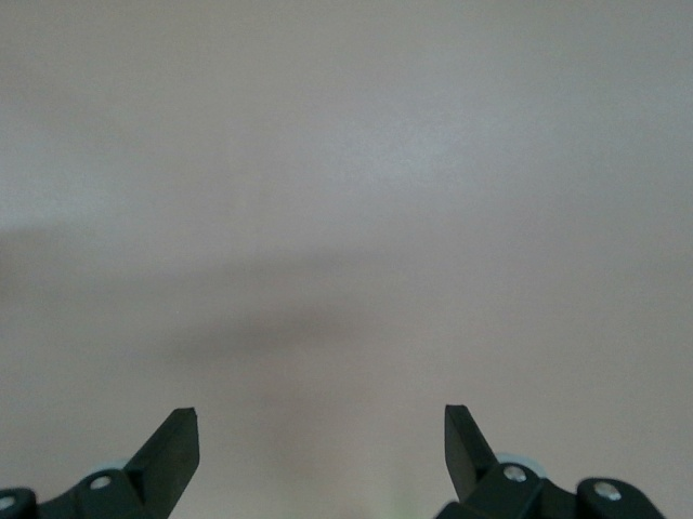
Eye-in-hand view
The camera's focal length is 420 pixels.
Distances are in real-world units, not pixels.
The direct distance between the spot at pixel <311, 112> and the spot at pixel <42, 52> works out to 38.4 centimeters.
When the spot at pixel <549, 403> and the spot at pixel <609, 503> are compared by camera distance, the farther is the spot at pixel <549, 403>.
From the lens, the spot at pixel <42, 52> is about 58.1 centimeters away.
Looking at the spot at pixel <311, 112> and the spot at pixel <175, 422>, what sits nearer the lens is the spot at pixel <175, 422>.
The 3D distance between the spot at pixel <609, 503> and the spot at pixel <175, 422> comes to 12.1 centimeters.
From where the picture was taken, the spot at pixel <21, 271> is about 63.1 centimeters away.
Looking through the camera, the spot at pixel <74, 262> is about 62.7 centimeters away.
